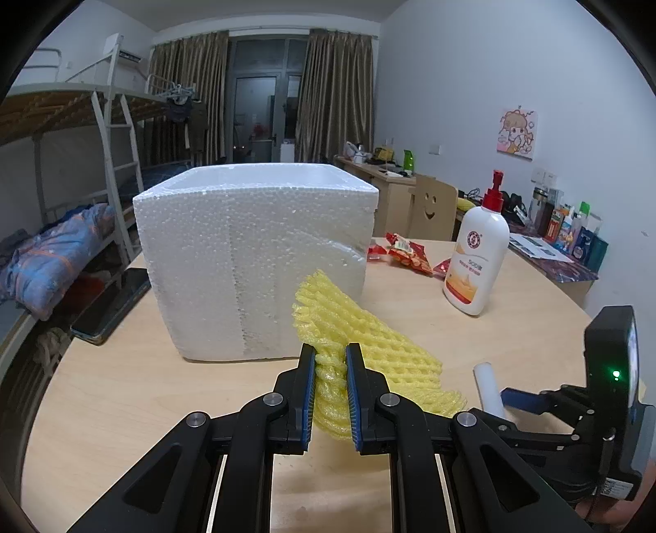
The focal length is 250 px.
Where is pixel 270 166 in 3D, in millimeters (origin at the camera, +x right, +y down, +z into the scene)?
(-71, -143, 274)

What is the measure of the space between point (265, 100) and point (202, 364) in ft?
12.353

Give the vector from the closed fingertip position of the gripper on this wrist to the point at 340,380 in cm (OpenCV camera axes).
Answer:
(0.5, 0.8, -2.2)

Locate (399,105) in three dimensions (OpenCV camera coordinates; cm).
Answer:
(79.0, -202.3, 222.7)

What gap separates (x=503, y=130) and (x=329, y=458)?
172.9 centimetres

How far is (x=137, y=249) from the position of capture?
1.423 meters

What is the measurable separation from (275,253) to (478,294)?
0.268 meters

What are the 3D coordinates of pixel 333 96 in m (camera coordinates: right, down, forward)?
(0.049, -2.572, 2.739)

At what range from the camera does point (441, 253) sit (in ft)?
1.619

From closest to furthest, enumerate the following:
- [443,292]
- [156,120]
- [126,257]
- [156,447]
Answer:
[156,447] < [443,292] < [126,257] < [156,120]

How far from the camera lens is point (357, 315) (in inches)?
5.31

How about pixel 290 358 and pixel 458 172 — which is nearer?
pixel 290 358

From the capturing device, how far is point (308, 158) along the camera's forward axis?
313.1 cm

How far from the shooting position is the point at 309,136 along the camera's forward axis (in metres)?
2.989

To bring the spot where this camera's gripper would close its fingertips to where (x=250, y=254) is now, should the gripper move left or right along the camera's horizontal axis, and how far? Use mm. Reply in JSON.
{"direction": "left", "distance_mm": 54}

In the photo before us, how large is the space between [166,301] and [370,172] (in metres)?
1.933

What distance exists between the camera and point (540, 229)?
847mm

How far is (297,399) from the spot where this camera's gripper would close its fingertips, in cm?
5.2

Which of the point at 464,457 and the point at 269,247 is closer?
the point at 464,457

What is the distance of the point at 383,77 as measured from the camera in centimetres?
244.2

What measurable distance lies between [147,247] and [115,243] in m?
2.118

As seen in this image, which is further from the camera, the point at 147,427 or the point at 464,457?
the point at 147,427

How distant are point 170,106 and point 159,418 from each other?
9.307 ft

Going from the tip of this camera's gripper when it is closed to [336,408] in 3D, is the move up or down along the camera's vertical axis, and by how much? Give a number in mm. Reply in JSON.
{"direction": "down", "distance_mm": 22}

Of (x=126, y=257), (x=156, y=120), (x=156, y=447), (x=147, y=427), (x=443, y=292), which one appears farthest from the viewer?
(x=156, y=120)

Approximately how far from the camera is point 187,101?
1.805 meters

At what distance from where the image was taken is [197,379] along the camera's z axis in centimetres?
19.9
